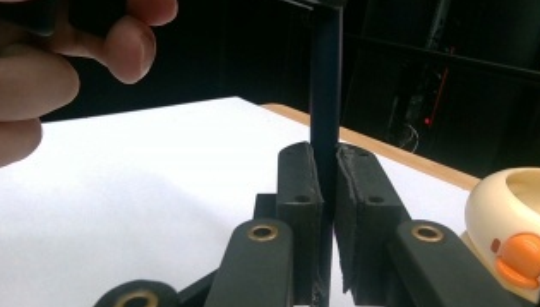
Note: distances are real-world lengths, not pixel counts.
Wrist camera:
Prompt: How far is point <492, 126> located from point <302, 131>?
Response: Approx. 125.2 centimetres.

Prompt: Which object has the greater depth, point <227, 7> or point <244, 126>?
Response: Point <227, 7>.

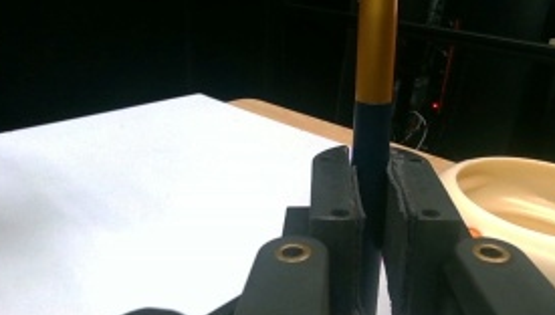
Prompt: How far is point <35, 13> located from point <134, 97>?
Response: Approx. 33.5 centimetres.

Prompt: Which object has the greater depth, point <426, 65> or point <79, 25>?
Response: Point <426, 65>.

